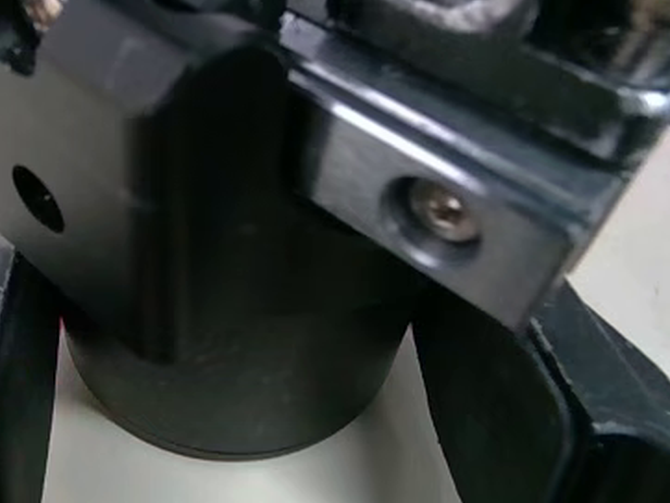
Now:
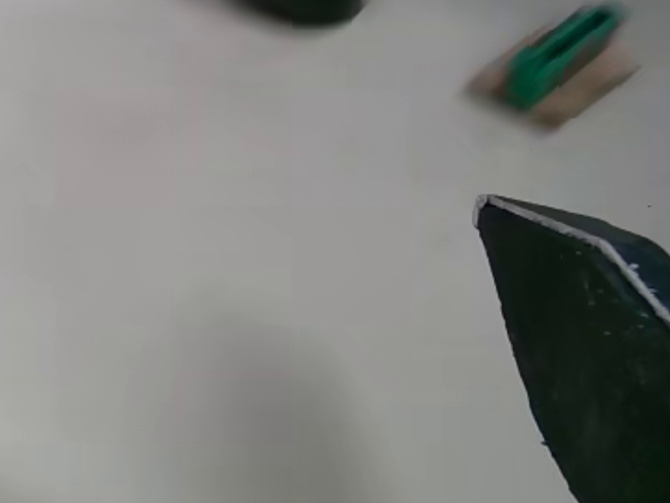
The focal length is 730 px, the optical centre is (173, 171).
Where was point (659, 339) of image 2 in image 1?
on the gripper
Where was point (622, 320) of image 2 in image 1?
on the gripper
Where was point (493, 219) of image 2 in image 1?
on the gripper
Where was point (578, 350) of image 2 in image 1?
on the gripper
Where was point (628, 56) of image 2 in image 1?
out of view
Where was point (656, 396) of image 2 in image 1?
on the gripper
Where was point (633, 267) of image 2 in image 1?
on the gripper
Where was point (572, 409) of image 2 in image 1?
on the gripper
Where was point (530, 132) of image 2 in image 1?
out of view
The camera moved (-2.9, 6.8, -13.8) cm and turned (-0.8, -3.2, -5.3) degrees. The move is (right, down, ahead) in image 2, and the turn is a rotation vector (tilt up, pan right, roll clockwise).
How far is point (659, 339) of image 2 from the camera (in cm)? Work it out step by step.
In image 1: it moves with the camera, so can't triangulate
Depth by eye ≈ 6.5 cm
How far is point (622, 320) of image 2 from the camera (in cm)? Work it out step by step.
In image 1: it moves with the camera, so can't triangulate
Depth by eye ≈ 6.9 cm
